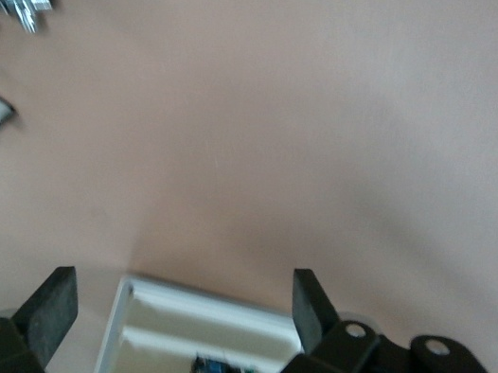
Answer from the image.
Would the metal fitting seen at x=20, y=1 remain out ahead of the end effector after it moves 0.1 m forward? yep
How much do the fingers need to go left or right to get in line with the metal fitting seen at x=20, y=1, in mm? left 171
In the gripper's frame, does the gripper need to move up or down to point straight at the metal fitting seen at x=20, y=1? up
